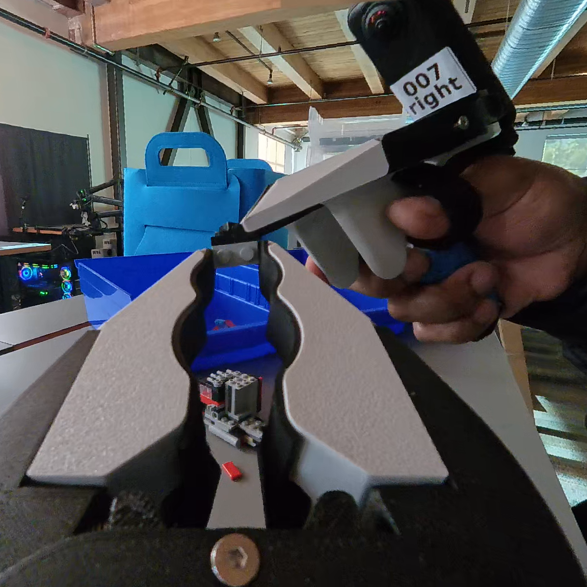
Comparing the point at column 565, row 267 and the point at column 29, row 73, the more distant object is the point at column 29, row 73.
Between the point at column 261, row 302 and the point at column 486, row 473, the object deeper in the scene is the point at column 261, row 302.
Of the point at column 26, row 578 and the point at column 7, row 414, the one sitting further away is the point at column 7, row 414.
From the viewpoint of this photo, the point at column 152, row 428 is 7 centimeters away.
